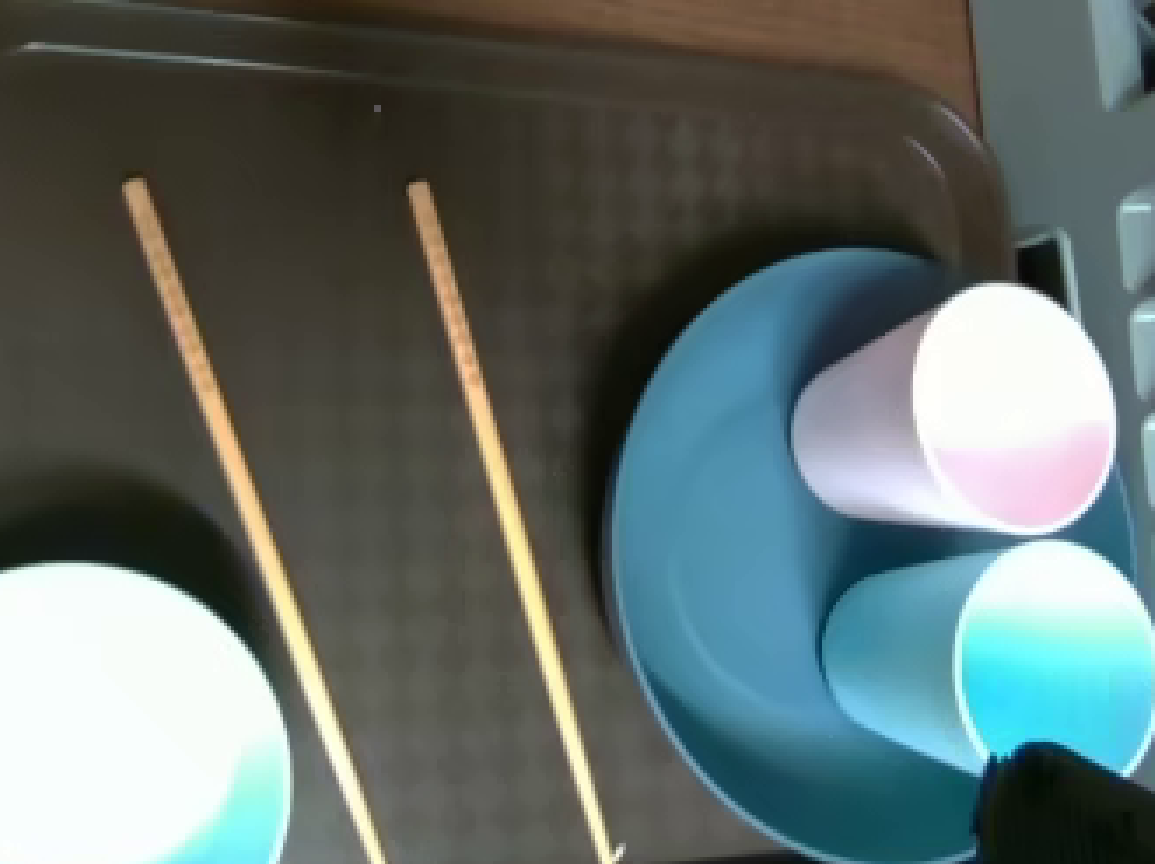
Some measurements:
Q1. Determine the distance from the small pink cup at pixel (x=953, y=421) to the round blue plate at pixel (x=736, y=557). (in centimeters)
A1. 8.6 centimeters

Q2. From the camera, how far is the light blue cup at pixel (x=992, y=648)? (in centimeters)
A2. 37.1 centimeters

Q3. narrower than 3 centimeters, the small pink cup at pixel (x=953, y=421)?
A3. no

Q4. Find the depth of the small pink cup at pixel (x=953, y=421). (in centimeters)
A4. 36.3 centimeters

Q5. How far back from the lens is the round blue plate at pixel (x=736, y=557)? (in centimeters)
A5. 40.2 centimeters

